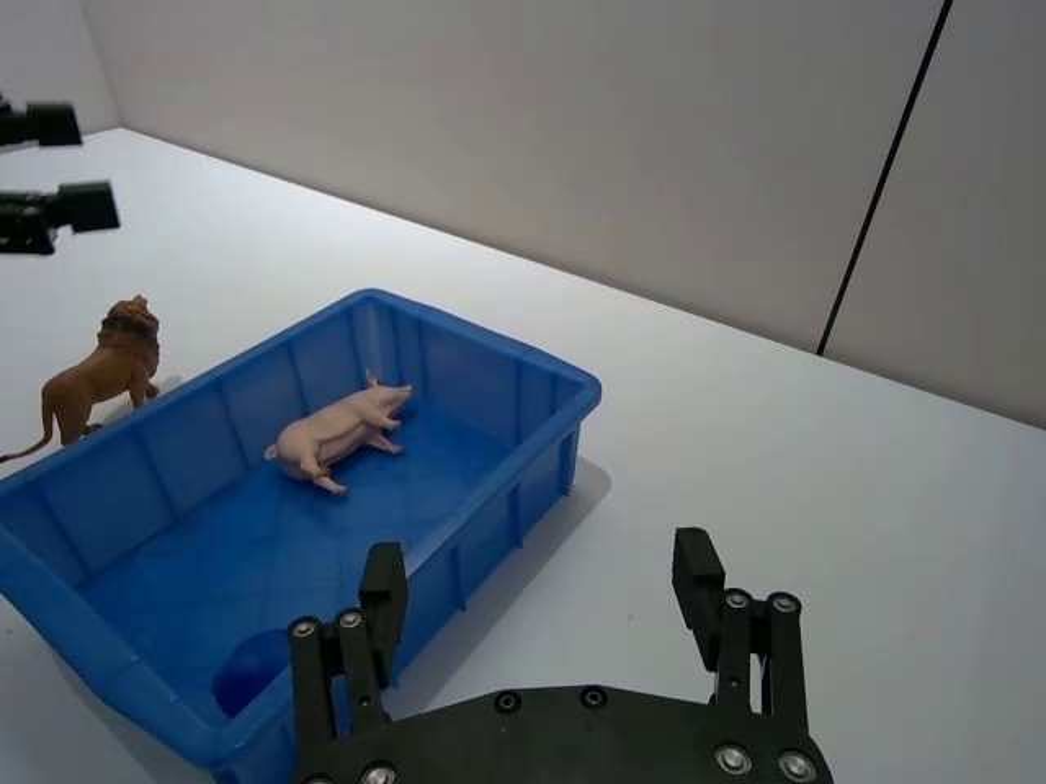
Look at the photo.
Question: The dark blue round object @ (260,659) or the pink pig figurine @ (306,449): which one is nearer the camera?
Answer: The dark blue round object

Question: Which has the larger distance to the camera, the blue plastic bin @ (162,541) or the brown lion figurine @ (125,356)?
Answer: The brown lion figurine

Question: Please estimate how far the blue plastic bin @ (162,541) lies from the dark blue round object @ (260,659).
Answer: 10.5 cm

